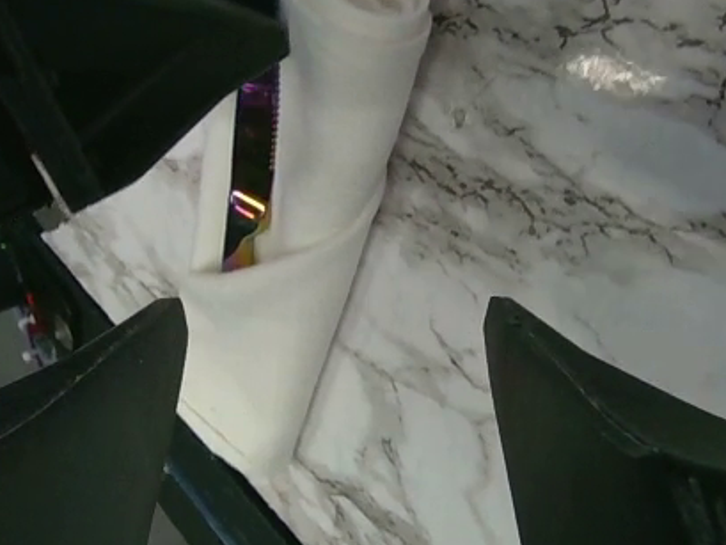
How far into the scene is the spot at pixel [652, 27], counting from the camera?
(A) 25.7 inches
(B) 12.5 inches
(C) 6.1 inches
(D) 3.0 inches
(C) 6.1 inches

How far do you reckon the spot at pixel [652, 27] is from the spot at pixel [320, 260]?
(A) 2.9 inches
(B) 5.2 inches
(B) 5.2 inches

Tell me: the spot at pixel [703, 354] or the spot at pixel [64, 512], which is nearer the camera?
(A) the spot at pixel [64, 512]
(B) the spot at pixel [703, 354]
(A) the spot at pixel [64, 512]

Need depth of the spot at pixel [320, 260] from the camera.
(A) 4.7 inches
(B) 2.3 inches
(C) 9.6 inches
(C) 9.6 inches

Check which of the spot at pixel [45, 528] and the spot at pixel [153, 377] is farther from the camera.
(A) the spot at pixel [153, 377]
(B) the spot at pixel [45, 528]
(A) the spot at pixel [153, 377]

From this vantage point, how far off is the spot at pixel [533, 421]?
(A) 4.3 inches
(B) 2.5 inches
(A) 4.3 inches

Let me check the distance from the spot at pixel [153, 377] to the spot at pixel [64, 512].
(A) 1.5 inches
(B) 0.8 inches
(A) 1.5 inches

